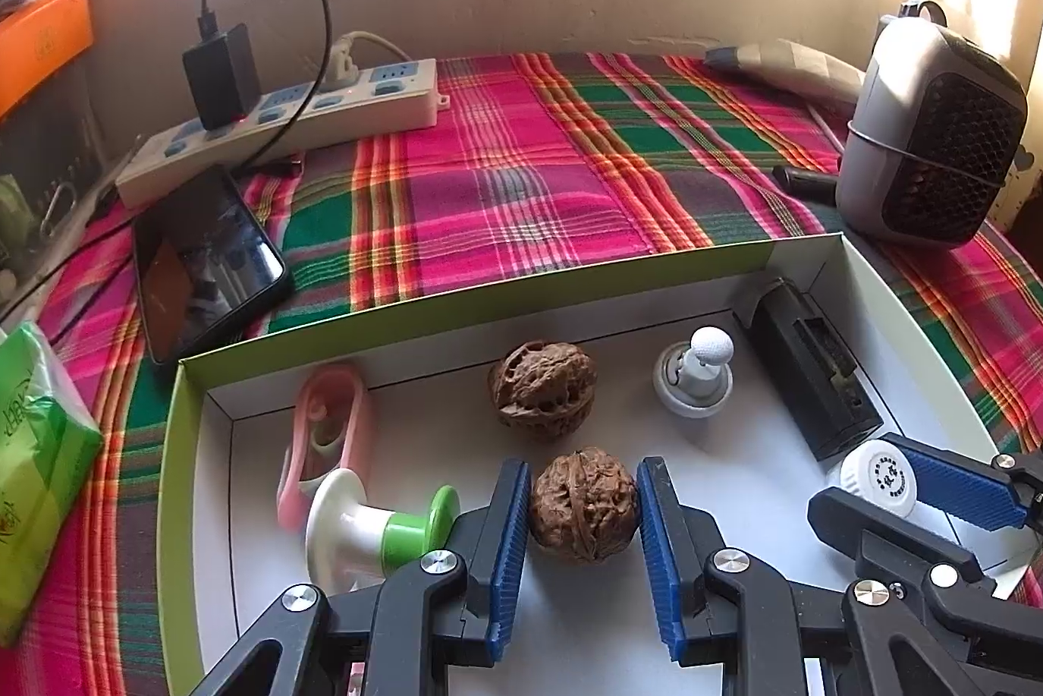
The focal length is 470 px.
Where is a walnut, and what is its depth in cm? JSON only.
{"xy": [584, 513], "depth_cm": 10.4}
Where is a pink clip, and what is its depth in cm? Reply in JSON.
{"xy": [336, 389], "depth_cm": 12.3}
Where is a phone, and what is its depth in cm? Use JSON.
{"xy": [209, 270], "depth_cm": 16.0}
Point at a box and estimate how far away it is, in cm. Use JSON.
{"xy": [584, 688], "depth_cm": 9.7}
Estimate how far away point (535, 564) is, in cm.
11.7
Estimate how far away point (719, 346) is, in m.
0.13
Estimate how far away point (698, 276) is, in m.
0.15
